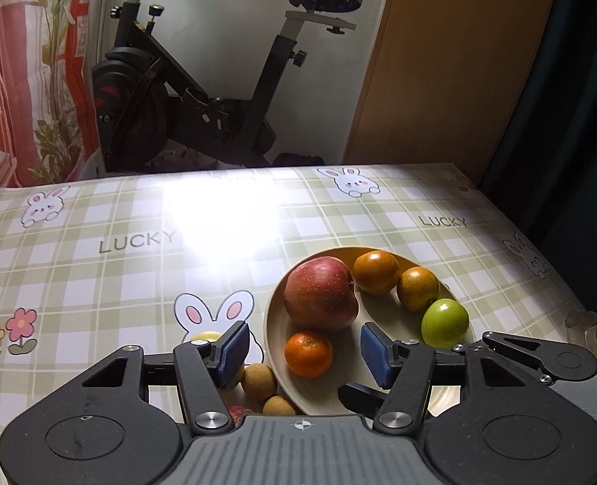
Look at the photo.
Operator: Along the viewing direction, how far away is the table located at (101, 273)?
A. 0.565m B. 0.393m C. 0.273m
Robot: C. 0.273m
Operator: Of the two, the surface at (273, 248) and the surface at (384, 26), which one is farther back?
A. the surface at (384, 26) B. the surface at (273, 248)
Robot: A. the surface at (384, 26)
Operator: What's the camera's distance to the surface at (112, 126)?
A. 1.004m B. 0.611m
Robot: A. 1.004m
Operator: Identify the one closer to the camera: the surface at (111, 278) or the surface at (314, 171).
A. the surface at (314, 171) B. the surface at (111, 278)
Robot: B. the surface at (111, 278)
